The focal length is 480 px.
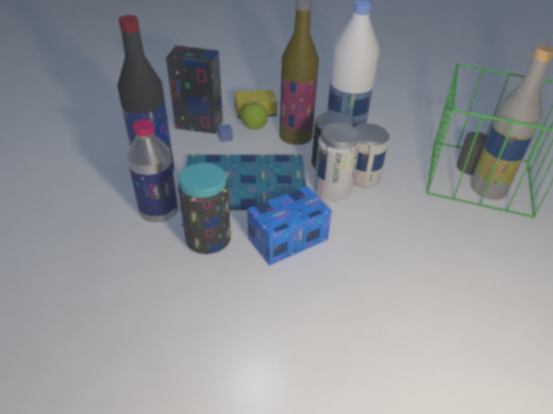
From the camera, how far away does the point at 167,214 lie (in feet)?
2.87

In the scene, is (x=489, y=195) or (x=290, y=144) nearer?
(x=489, y=195)

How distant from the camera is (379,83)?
1303mm

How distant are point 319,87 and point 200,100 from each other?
36.9cm

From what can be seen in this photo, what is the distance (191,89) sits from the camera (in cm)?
102.9

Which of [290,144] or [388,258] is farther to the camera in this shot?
[290,144]

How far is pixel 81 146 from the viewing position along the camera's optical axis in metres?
1.04

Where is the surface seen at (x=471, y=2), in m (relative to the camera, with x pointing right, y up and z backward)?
(0.756, 0.795, -1.834)

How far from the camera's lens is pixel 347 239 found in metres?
0.86

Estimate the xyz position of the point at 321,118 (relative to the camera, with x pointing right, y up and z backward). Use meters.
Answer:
(0.089, 0.175, -0.950)

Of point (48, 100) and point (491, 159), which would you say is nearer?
point (491, 159)

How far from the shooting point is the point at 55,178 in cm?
96.2

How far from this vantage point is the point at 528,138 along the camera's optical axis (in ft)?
2.80

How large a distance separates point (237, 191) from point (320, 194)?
0.16 m

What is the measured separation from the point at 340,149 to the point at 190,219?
0.936ft

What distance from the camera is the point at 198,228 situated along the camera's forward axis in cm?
77.6

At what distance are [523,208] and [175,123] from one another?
0.76m
